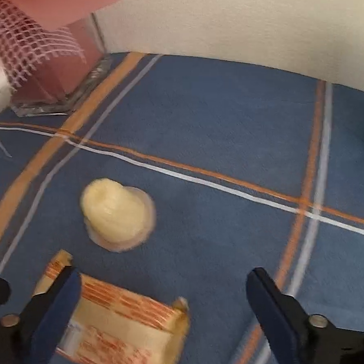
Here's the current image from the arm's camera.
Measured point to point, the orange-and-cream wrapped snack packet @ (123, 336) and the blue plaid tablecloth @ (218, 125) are 167 millimetres apart.
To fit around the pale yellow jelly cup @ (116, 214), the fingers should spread 50 millimetres.
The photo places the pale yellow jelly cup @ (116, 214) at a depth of 144 millimetres.
